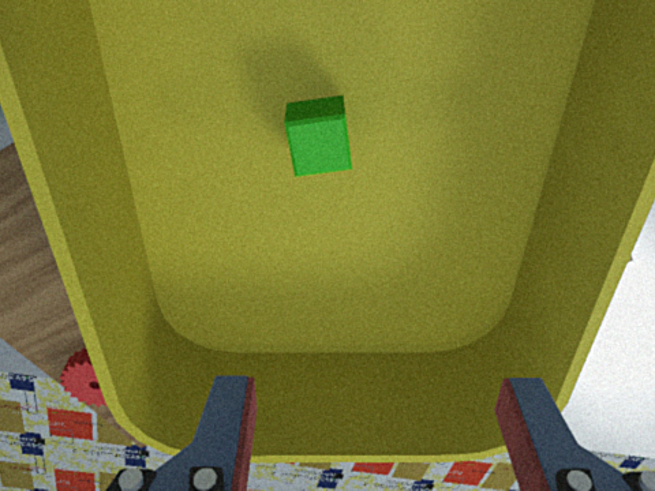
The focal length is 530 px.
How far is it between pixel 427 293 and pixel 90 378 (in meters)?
0.209

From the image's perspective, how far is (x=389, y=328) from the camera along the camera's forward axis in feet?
1.025

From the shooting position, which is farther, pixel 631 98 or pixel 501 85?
pixel 501 85

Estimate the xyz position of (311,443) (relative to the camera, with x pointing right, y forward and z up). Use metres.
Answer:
(-0.008, 0.271, -0.102)

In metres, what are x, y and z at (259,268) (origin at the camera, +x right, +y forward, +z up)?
(-0.036, 0.285, -0.012)

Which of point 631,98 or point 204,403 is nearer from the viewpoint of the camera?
point 631,98

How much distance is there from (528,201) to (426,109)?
7.4 cm

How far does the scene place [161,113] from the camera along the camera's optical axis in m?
0.235

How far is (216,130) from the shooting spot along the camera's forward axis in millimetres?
240

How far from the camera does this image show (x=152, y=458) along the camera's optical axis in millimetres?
1458

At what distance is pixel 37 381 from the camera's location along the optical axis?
1268 millimetres

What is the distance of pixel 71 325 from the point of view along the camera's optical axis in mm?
311

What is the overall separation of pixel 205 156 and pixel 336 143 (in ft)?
0.222

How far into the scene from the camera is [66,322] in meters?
0.310

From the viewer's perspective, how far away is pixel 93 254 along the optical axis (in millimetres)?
212

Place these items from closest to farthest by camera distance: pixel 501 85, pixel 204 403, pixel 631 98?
pixel 631 98 < pixel 501 85 < pixel 204 403

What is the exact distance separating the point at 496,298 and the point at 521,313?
0.74 inches

